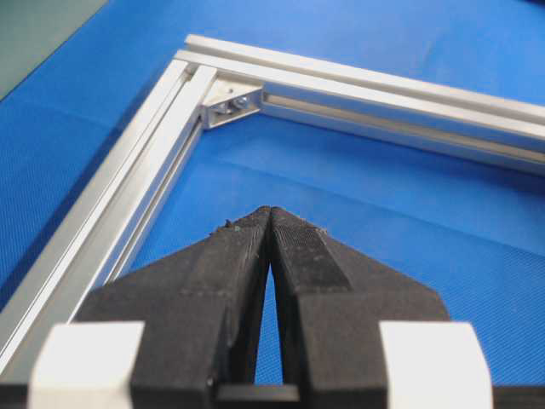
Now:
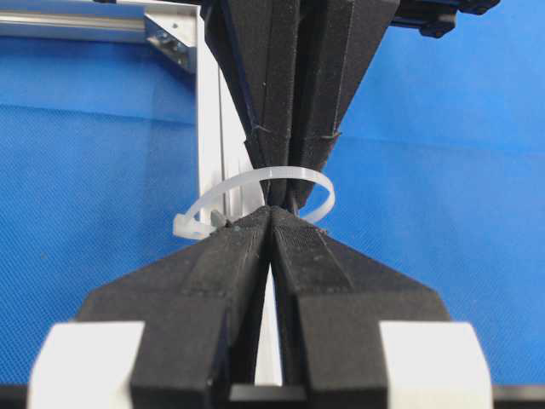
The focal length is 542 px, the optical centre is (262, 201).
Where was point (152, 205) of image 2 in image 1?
out of view
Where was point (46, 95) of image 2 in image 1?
[453, 215]
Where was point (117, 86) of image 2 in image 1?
[520, 217]
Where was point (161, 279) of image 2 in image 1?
on the gripper
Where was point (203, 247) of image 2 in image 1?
on the gripper
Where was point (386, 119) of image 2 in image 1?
out of view
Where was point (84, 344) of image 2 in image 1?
on the gripper
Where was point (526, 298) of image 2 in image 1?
out of view
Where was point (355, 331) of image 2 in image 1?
on the gripper
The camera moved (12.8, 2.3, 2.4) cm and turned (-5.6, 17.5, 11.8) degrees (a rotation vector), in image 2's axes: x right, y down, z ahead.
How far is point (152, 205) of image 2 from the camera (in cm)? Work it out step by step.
Same point in image 1: out of view, so can't triangulate
Depth by eye ≈ 26.4 cm
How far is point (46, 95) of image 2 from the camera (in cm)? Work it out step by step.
Same point in image 1: (453, 215)
Lens distortion: small
With the camera's turn undone = (453, 215) rotated by (5.6, -17.5, -11.8) degrees = (275, 142)
Shift in x = 275 − 46 = 229 px
Pixels from centre = 275 − 262 = 13 px
Depth = (focal length × move right − pixels from centre × move ahead) / shift = (542 × 12.8 − 13 × 2.4) / 229 = (6937.6 − 31.2) / 229 = 6906.4 / 229 = 30.2 cm
